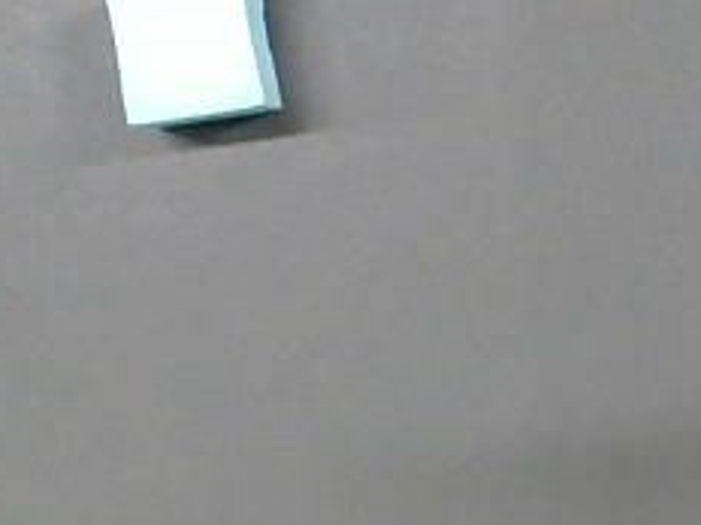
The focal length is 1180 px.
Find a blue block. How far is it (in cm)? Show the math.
Location: (191, 31)
Edges: (116, 52), (265, 28)
Size in the image = sqrt((265 - 116)^2 + (52 - 28)^2) = 151 px
True size ≈ 6.3 cm
Distance from the camera = focal length * true size / size in the image = 1180 * 6.3 / 151 = 49.2 cm
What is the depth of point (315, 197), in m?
0.548
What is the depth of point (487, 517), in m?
0.580
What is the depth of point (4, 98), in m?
0.537
